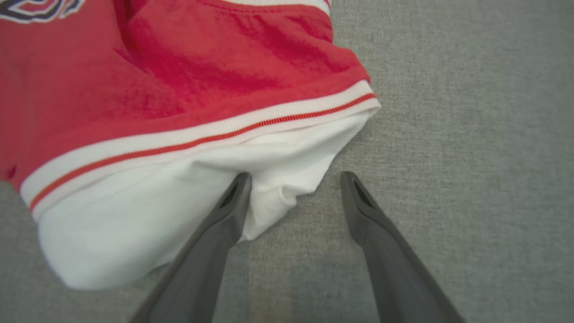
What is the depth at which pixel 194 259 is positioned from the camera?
0.206 feet

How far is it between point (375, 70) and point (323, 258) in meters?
0.096

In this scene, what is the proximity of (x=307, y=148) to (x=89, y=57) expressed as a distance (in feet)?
0.326

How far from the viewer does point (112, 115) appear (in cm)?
9.1

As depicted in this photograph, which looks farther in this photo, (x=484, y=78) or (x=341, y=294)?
(x=484, y=78)

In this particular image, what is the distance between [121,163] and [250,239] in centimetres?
5.9

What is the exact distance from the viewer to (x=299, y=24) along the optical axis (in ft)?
0.356

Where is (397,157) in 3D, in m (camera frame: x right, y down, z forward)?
(0.050, -0.001, 0.100)

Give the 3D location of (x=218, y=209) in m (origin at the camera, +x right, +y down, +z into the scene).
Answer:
(-0.025, 0.018, 0.080)

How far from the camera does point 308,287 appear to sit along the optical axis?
8.7 cm

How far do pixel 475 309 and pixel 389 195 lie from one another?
0.052 meters

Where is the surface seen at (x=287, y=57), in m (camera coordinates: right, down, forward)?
(0.000, -0.050, 0.107)

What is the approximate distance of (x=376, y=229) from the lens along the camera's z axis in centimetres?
7.4

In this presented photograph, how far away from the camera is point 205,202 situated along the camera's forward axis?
90 millimetres

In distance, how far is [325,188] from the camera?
0.097m

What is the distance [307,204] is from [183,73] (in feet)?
0.277

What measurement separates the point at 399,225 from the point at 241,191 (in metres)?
0.066

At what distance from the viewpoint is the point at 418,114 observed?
10.7 centimetres

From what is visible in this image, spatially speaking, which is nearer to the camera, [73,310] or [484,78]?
[73,310]

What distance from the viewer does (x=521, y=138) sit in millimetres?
101

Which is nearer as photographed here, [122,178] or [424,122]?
[122,178]
